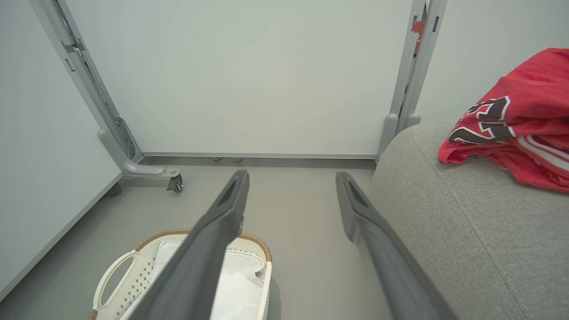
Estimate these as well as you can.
### What's the z-distance of the point at (141, 114) from the camera in centimetres?
78.4 centimetres.

### Does the point at (54, 88) sit beyond the 20 centimetres mark from the camera? (Y/N)
Y.

### What is the distance between the camera and the point at (200, 200) in centimetres?
75.9 centimetres.

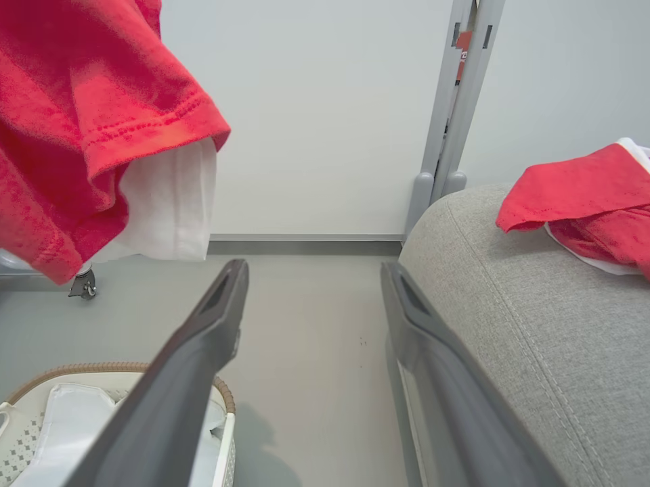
### What's the z-distance of the point at (242, 124) from the camera in centimetres?
63.0 centimetres.

### Does the point at (584, 72) sit beyond the 30 centimetres mark from the camera? (Y/N)
Y.

### What is the distance between the camera and the point at (404, 68) in centimetres?
58.9 centimetres.

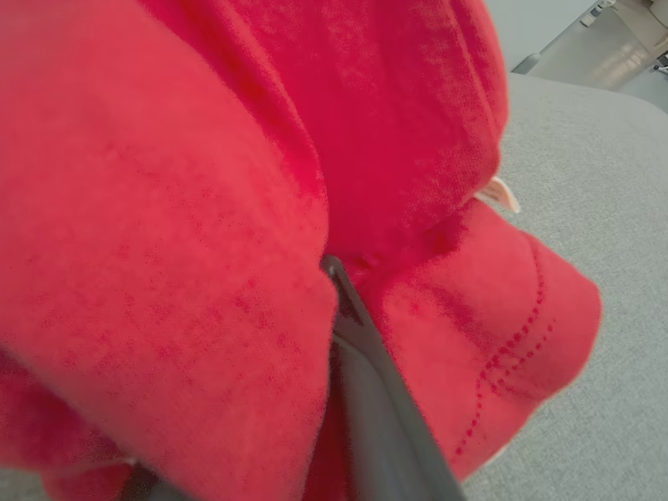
### What's the z-distance of the point at (635, 82) from the camera in centimetres?
266.7 centimetres.

### Does the point at (504, 486) sit beyond the 9 centimetres mark from the camera? (Y/N)
Y.

### What is the distance between the camera and the point at (656, 264) in centimetres?
38.2 centimetres.

